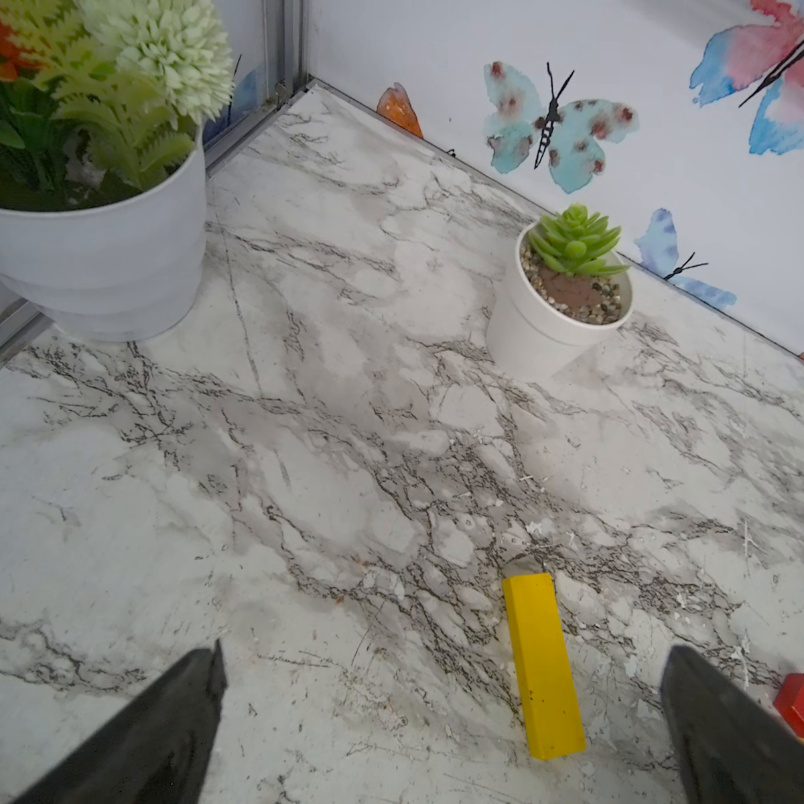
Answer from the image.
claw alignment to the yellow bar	6.7 centimetres to the right; 16.9 centimetres down
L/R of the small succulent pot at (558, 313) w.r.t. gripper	Right
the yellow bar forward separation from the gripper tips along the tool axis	9.8 centimetres
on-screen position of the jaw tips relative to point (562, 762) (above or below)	Above
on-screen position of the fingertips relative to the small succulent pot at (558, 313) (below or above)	Below
